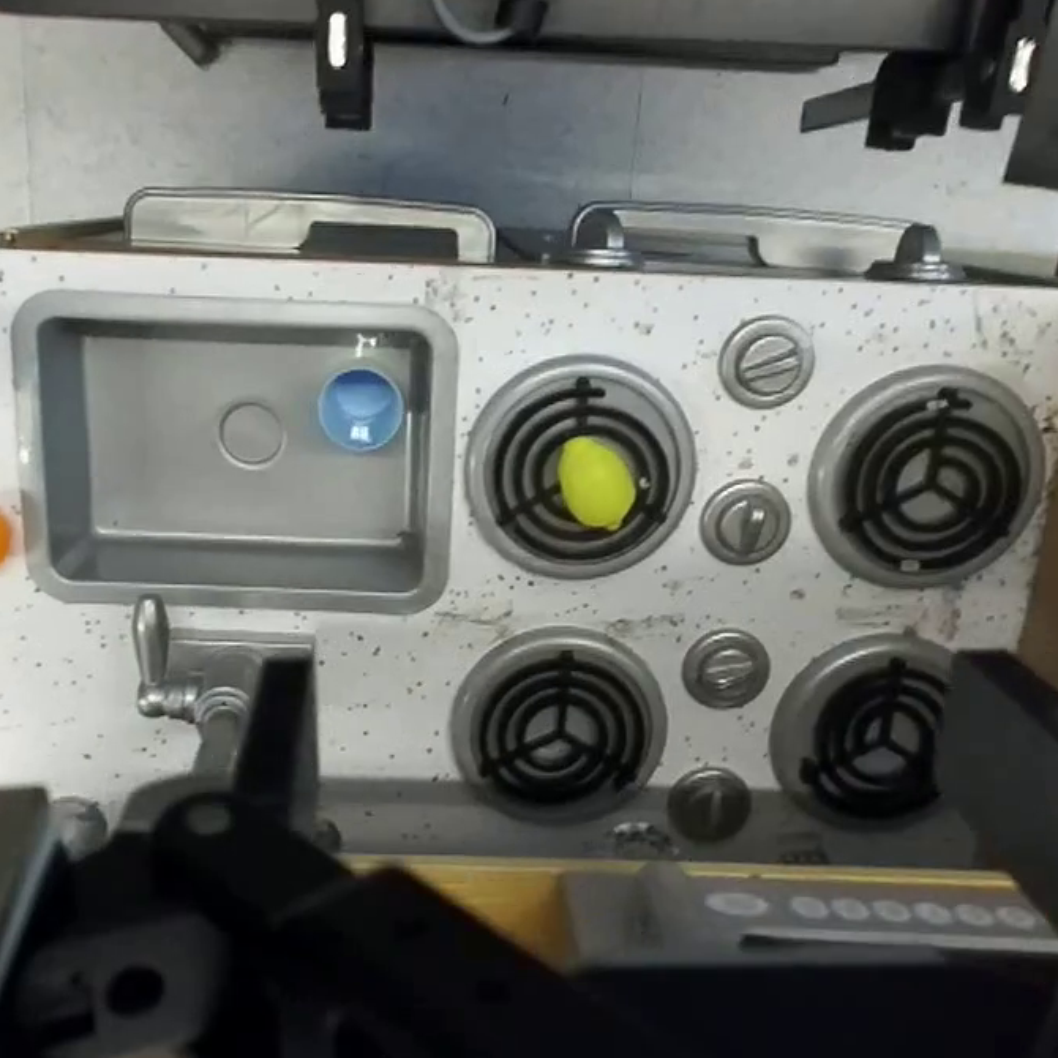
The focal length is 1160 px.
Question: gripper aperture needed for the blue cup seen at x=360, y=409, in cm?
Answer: Approximately 4.9 cm

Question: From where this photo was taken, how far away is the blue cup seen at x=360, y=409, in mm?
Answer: Approximately 653 mm

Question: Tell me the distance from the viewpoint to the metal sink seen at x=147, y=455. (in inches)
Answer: Approximately 28.6 in

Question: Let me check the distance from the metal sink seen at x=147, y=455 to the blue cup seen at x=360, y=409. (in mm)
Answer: Approximately 158 mm

